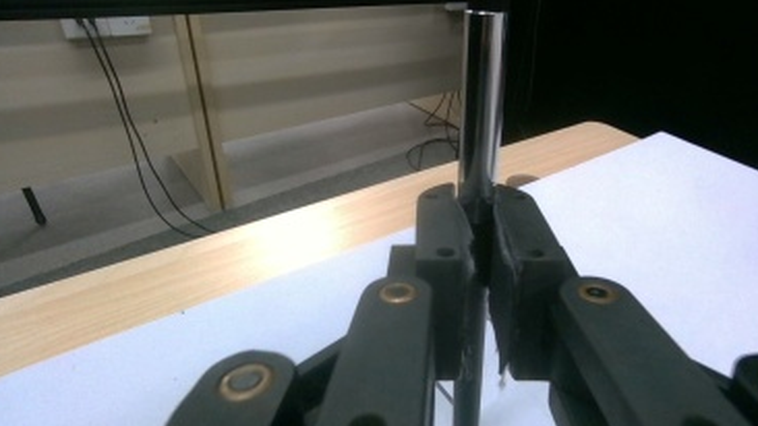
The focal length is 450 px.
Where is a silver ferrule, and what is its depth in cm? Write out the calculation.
Position in the image: (485, 23)
Edge pixels: (476, 222), (486, 13)
Apparent size = √((486 − 476)² + (222 − 13)²) = 209 px
Real size ≈ 4.2 cm
Distance from the camera = focal length × real size / apparent size = 450 × 4.2 / 209 = 9.0 cm
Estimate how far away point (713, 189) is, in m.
0.48
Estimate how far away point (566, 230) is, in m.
0.40
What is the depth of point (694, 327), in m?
0.31
